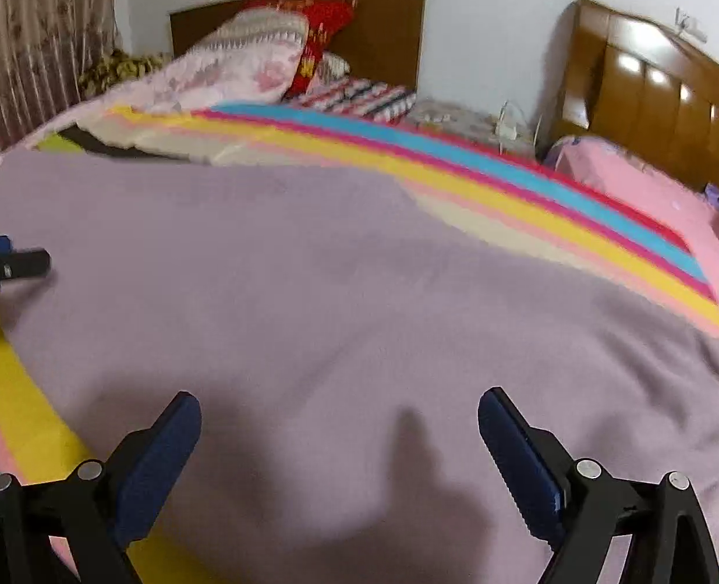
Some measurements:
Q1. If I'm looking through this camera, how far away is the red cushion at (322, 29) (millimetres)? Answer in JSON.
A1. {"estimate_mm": 1146}

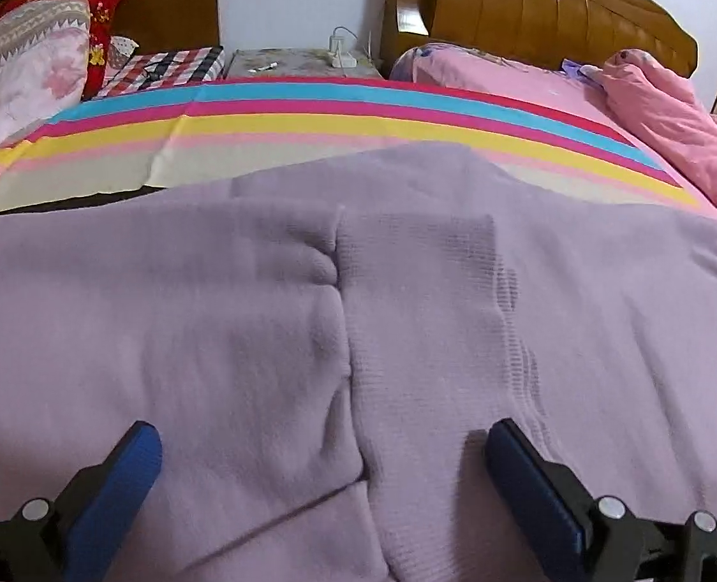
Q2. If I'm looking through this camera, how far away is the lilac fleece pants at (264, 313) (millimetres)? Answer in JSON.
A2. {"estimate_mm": 128}

